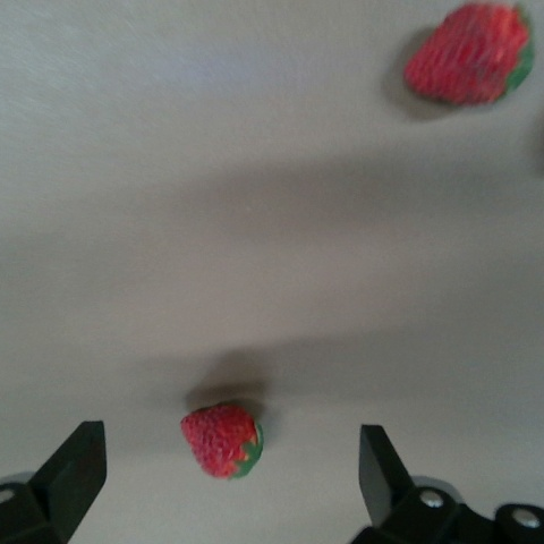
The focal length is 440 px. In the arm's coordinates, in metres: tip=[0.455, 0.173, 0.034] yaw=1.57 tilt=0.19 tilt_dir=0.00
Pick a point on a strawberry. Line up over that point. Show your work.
Strawberry: at (475, 57)
Going straight down, the gripper lands at: (241, 374)
Gap right in the picture: about 0.078 m
Gap up in the picture: about 0.130 m
Picture right, in the arm's axes = (cos(yaw), sin(yaw)) = (cos(1.57), sin(1.57)) = (0.001, 1.000)
Picture up, in the arm's axes = (-sin(yaw), cos(yaw)) = (-1.000, 0.001)
Move = gap right * picture right + gap up * picture up = 0.078 * (0.001, 1.000) + 0.130 * (-1.000, 0.001) = (-0.130, 0.078) m
Target = tip + move = (0.455, 0.173) + (-0.130, 0.078) = (0.325, 0.251) m
Length of the move = sqrt((-0.130)^2 + 0.078^2) = 0.152 m
Lined up to begin with (within 0.02 m)? 0.152 >= 0.02, so no
